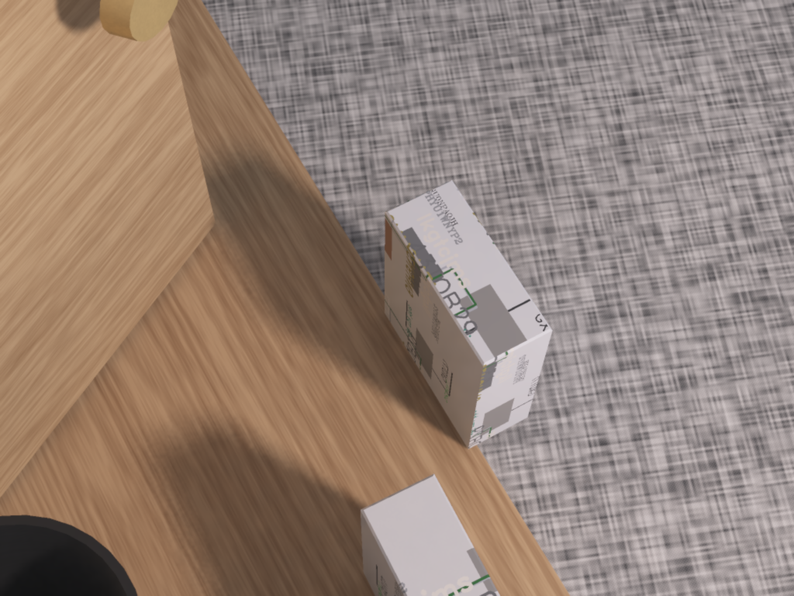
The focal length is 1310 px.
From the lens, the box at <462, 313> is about 45.9 centimetres away.
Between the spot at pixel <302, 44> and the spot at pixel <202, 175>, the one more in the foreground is the spot at pixel <202, 175>.
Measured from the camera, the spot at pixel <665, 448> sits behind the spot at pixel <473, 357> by 7.6 centimetres.
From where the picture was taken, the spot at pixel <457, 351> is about 47.4 centimetres away.
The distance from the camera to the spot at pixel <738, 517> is 52.2 centimetres.
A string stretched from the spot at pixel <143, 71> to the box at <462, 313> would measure 13.8 centimetres.
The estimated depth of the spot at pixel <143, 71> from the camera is 44.6 centimetres.
